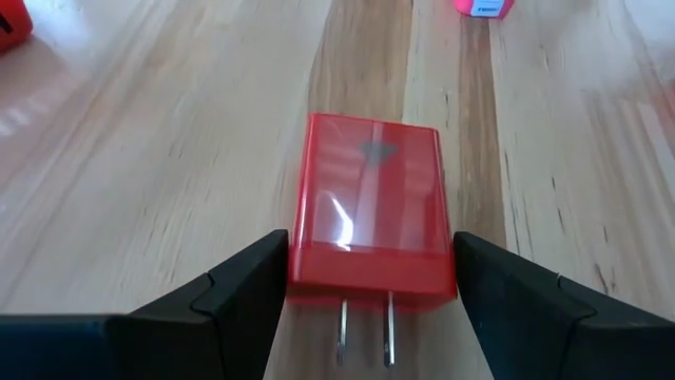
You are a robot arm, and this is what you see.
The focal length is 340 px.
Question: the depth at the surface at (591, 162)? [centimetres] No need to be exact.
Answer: 15

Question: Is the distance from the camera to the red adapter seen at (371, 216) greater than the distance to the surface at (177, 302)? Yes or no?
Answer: yes

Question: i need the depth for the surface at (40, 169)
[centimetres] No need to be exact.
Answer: 12

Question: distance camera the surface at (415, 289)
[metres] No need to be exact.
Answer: 0.09

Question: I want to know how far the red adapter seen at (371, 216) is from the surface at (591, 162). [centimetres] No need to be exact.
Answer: 12

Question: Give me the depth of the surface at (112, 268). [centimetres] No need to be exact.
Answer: 11

